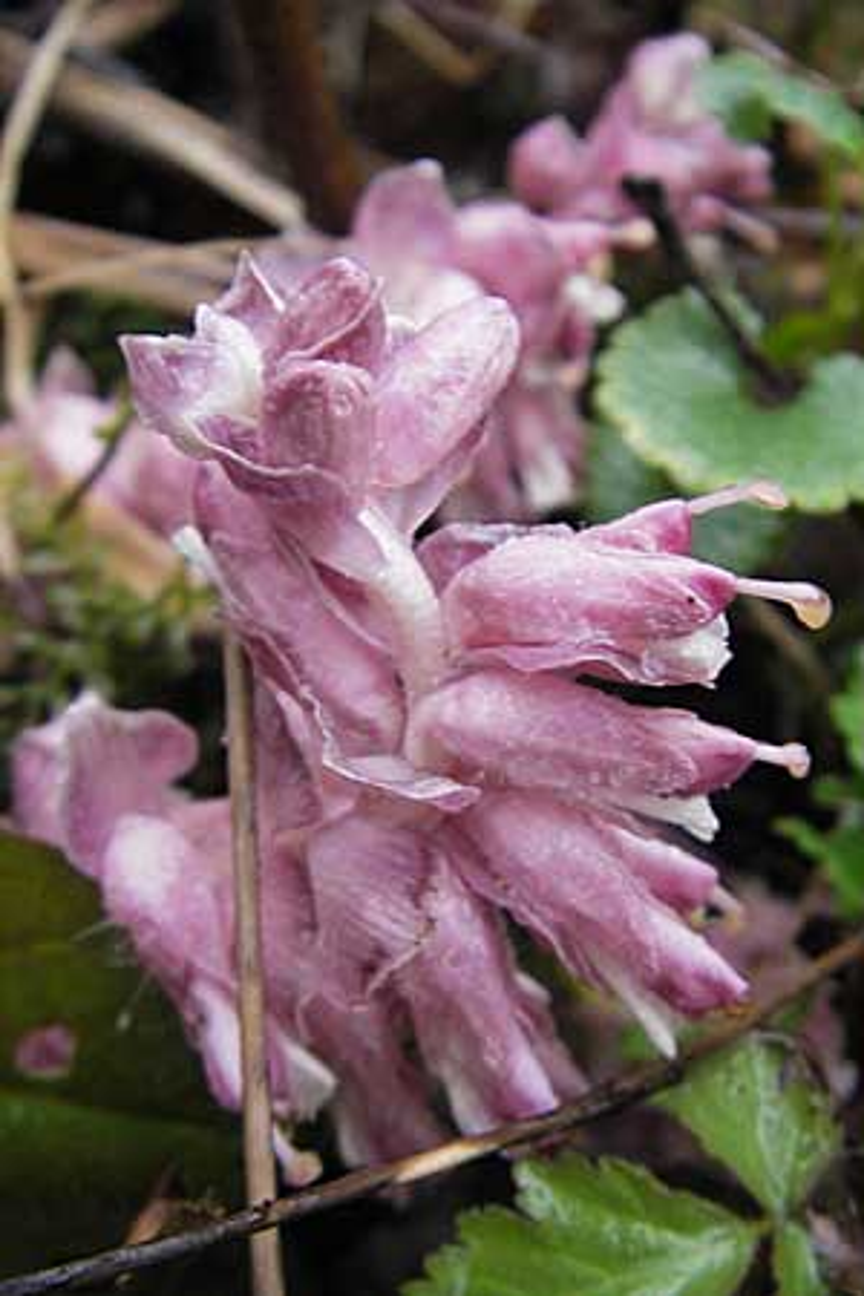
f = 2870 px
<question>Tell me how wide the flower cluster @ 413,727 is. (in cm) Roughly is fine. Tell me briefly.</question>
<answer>Approximately 5 centimetres.</answer>
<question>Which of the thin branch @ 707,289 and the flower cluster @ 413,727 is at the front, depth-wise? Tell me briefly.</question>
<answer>The flower cluster, I think.</answer>
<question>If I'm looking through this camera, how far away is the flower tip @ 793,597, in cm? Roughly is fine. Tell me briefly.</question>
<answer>19 centimetres.</answer>
